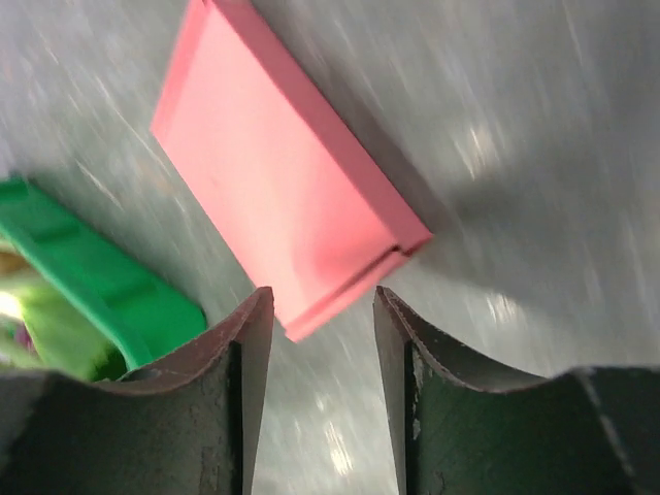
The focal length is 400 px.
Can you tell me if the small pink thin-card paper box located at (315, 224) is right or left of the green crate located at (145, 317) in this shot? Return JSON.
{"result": "right"}
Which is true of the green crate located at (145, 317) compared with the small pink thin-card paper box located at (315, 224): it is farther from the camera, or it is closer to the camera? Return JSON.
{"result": "farther"}
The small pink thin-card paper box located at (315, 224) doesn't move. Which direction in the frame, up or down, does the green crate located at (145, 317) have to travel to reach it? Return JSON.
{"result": "up"}
